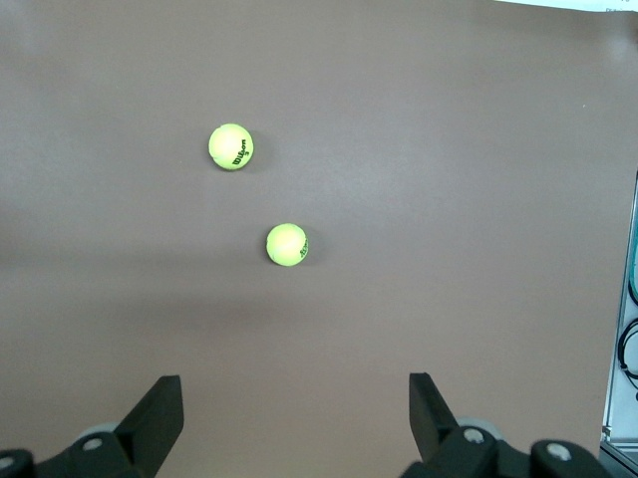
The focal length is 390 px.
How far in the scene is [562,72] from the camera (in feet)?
2.198

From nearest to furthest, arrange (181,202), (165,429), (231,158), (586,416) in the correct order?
1. (165,429)
2. (231,158)
3. (181,202)
4. (586,416)

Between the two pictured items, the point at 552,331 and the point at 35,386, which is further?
the point at 552,331

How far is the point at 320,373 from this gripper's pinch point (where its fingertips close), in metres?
0.547

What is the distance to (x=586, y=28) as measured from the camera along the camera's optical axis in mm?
667

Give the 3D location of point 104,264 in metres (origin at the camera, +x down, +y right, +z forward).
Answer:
(0.039, -0.358, 0.633)

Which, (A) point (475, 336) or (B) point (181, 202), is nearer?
(B) point (181, 202)

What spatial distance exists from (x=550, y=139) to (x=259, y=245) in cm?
54.6

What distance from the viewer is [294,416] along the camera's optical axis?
0.685 metres

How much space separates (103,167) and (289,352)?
43.5 centimetres

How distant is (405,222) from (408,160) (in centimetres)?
10.6

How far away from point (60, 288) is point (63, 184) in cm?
17.0

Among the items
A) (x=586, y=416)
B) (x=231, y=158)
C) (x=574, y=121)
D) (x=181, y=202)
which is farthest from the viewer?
(x=586, y=416)

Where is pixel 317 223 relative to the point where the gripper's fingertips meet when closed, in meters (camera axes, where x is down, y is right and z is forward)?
(-0.089, 0.004, 0.494)

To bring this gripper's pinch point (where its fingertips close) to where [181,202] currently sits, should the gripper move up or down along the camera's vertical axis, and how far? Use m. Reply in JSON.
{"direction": "up", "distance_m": 0.122}

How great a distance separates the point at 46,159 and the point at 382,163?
1.790ft

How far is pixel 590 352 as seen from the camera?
724 millimetres

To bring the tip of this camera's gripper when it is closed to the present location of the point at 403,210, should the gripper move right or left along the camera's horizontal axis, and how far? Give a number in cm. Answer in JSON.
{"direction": "right", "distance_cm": 15.3}

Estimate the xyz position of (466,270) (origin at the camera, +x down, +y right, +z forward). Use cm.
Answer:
(5.3, 25.9, 68.8)

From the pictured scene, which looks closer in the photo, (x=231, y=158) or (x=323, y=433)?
(x=231, y=158)

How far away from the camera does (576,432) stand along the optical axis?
0.736 m

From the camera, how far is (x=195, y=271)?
0.647 meters

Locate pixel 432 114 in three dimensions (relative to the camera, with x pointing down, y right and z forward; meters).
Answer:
(-0.217, 0.190, 0.658)

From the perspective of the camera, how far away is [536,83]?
2.192 feet

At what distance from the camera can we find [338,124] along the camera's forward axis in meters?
0.646

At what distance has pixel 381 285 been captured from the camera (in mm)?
677

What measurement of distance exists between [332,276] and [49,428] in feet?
1.788
